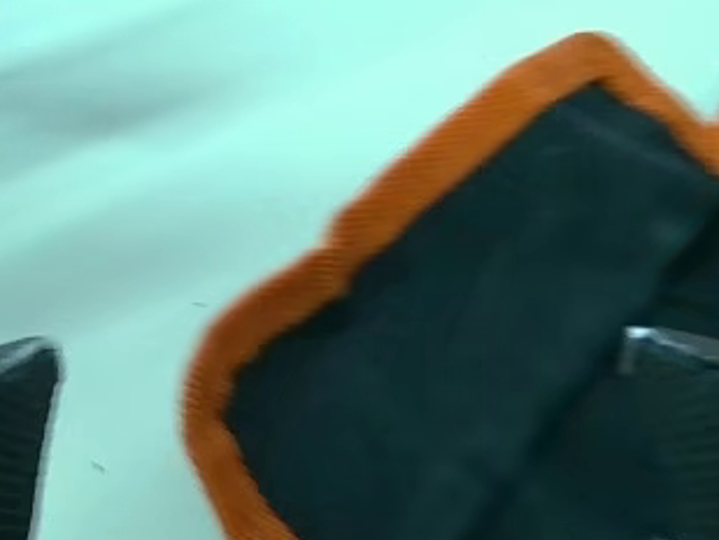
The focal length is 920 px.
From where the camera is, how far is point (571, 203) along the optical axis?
0.661 ft

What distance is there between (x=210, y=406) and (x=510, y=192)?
0.080m

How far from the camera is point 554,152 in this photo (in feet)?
0.677

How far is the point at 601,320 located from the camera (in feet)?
0.603

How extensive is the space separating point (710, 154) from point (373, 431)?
0.105 meters

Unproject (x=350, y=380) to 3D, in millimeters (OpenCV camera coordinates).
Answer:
(-2, 21, 171)

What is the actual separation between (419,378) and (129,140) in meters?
0.127

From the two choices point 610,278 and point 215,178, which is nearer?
point 610,278

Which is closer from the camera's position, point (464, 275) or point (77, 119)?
point (464, 275)

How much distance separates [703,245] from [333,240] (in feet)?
0.256

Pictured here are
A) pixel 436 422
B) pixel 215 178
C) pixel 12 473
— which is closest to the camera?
pixel 12 473

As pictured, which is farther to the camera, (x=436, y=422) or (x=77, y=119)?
(x=77, y=119)

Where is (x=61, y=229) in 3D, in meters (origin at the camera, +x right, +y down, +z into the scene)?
(-0.077, -0.011, 0.229)

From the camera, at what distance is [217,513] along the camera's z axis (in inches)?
5.89

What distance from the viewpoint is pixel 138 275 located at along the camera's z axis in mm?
213

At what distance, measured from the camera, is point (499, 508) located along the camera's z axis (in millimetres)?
155

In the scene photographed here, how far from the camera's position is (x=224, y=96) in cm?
27.0

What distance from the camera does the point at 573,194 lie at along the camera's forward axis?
0.203m

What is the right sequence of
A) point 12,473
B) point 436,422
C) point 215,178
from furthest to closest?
point 215,178, point 436,422, point 12,473

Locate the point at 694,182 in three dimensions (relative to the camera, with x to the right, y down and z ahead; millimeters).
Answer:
(72, -19, 207)

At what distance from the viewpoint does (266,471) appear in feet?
0.522

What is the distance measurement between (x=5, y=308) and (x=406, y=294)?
96mm

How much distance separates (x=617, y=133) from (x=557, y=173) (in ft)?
0.063
